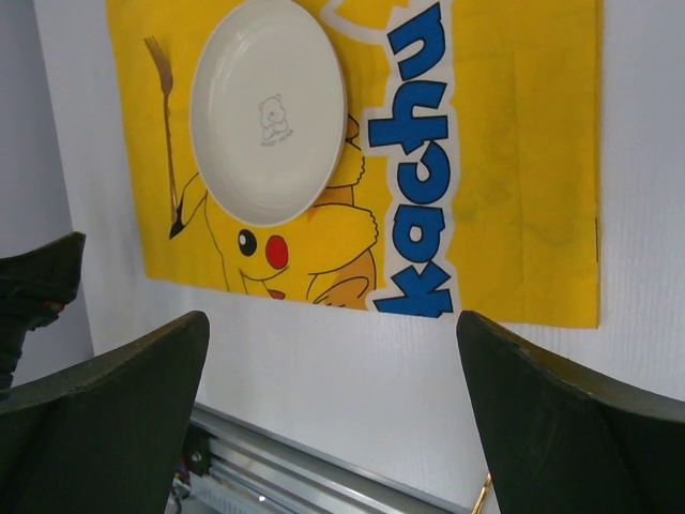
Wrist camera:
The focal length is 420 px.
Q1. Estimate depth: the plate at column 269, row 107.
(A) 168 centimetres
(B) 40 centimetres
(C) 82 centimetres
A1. B

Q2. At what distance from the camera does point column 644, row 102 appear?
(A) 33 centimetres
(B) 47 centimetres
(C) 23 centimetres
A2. C

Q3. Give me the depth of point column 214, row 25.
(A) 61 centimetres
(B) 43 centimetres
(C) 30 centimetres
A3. B

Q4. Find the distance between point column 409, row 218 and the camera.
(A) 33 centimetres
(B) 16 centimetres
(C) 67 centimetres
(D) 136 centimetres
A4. A

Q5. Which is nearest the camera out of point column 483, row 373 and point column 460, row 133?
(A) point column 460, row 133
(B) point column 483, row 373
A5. B

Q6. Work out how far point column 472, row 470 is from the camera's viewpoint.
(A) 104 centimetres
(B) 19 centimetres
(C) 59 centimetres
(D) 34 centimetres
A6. D

